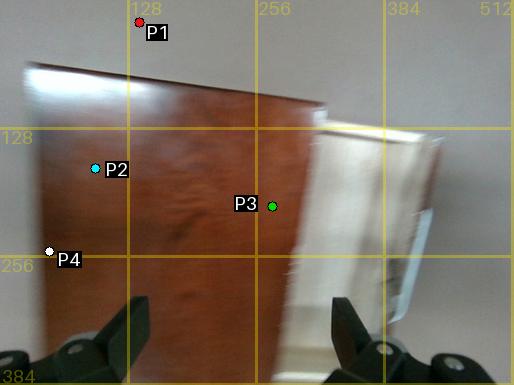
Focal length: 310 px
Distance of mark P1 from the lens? The scene depth at mark P1 is 0.451 meters.
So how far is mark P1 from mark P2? The distance from mark P1 to mark P2 is 0.282 meters.
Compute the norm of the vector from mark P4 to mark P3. The estimated distance from mark P3 to mark P4 is 0.222 meters.
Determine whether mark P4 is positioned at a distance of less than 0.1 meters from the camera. No
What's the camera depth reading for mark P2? The scene depth at mark P2 is 0.286 meters.
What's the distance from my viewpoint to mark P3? In camera coordinates, mark P3 has a depth of 0.301 meters.
